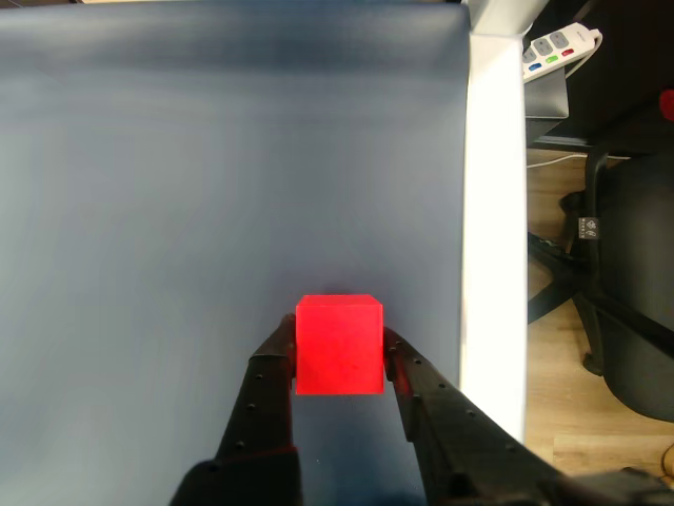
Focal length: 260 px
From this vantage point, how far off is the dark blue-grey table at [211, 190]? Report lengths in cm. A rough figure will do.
Around 17 cm
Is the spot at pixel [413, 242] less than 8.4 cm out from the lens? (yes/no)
No
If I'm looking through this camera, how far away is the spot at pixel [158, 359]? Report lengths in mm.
Around 163 mm
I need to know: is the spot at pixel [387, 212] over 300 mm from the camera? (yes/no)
No
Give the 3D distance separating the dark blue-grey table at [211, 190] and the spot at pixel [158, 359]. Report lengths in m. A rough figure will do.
Around 0.11 m
